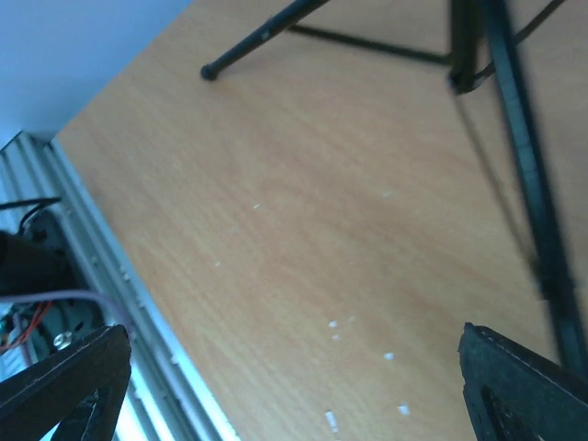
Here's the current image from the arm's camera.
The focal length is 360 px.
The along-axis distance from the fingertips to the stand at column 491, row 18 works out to 0.103 m.
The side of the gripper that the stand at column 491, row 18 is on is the right.
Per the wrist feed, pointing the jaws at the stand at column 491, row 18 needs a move up.
